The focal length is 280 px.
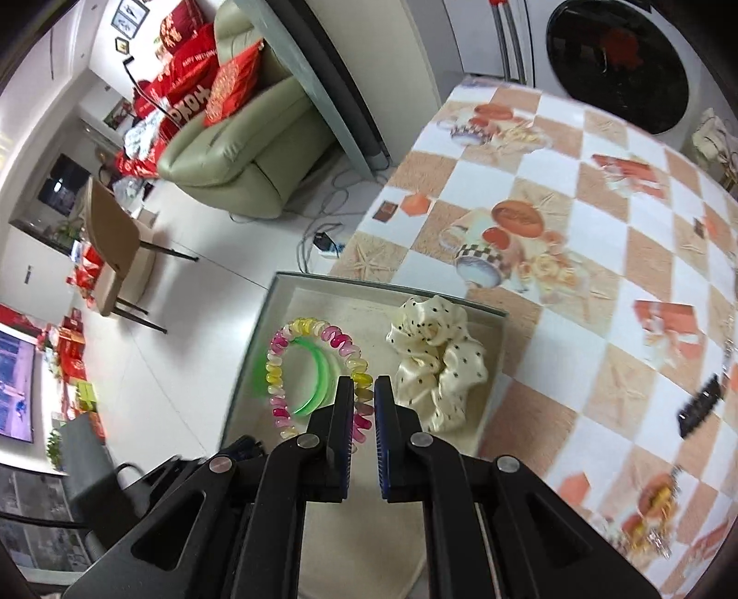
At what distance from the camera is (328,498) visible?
0.063 meters

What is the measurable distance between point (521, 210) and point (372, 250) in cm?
15.3

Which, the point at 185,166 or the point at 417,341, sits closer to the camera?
the point at 417,341

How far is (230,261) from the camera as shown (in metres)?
1.249

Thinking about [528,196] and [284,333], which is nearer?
[284,333]

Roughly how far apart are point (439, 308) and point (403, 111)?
0.869m

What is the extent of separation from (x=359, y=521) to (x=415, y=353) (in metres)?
0.153

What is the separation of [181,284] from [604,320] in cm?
173.8

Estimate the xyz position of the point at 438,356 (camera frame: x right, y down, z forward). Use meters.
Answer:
(0.055, 0.030, 0.199)

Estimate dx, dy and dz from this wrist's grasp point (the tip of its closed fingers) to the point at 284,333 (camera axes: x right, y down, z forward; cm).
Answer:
(-4.4, -2.6, 2.4)

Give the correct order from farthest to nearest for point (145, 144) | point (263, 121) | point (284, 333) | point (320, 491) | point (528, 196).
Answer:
point (145, 144)
point (263, 121)
point (528, 196)
point (284, 333)
point (320, 491)

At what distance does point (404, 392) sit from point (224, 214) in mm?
1590

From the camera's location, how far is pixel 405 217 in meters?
0.272

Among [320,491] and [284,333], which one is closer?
[320,491]

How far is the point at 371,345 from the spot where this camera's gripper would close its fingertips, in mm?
111

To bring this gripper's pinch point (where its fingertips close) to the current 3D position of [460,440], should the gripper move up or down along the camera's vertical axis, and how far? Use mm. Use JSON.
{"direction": "down", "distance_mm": 59}

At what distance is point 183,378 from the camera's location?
116.1 centimetres

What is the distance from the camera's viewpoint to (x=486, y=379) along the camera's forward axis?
17.0 cm

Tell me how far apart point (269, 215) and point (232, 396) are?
35.79 inches

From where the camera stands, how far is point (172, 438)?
109.1cm

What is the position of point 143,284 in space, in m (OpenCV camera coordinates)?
(-1.551, -0.218, 1.577)

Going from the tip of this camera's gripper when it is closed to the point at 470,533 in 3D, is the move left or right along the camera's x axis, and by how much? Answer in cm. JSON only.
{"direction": "right", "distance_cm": 2.0}

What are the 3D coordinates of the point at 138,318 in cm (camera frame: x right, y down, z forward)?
(-118.3, 2.1, 116.2)

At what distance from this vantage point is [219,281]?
1.240 meters

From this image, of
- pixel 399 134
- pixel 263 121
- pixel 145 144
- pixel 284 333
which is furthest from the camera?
pixel 145 144

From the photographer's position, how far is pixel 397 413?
0.091m

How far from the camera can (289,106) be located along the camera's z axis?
2.210 feet
